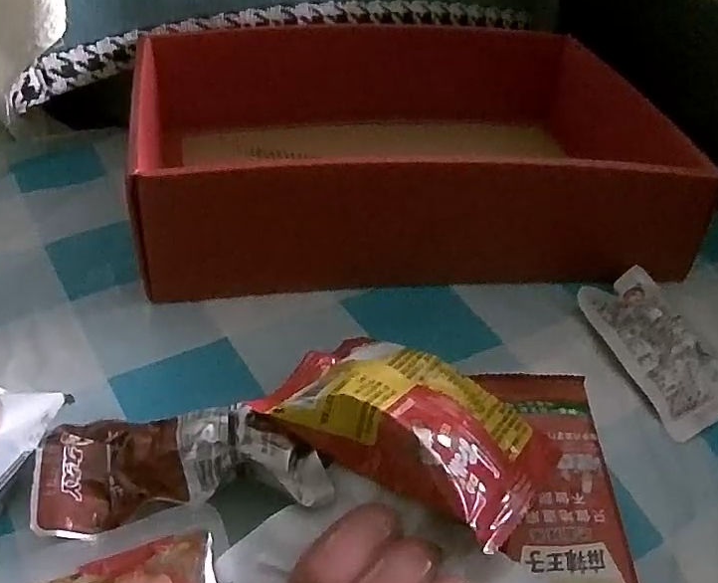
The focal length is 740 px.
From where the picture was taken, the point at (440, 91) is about 0.490 metres away.
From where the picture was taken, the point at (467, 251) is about 0.352 metres away.
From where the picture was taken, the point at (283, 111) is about 0.476 metres away.
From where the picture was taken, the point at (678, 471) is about 0.293 metres away.
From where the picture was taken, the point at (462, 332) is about 0.338 metres away.
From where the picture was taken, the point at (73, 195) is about 0.404 metres away.
